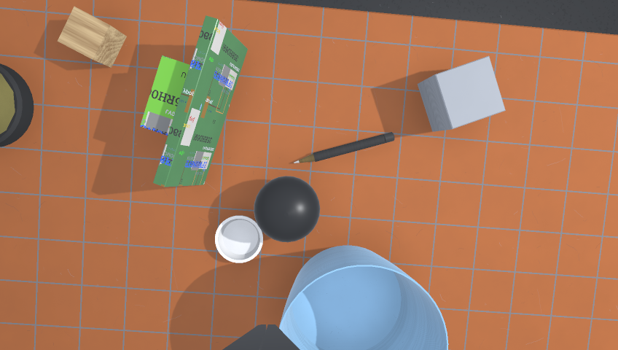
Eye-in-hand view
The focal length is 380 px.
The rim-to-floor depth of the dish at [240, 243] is 0.4 inches.
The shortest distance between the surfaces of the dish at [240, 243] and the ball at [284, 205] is 0.4 inches.
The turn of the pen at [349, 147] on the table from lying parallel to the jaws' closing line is 15°.
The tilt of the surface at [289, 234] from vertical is 50°.
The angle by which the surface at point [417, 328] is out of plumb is 6°.
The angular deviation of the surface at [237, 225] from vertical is 90°.
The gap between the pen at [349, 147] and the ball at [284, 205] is 0.8 inches.
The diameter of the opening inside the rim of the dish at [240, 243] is 1.8 inches.
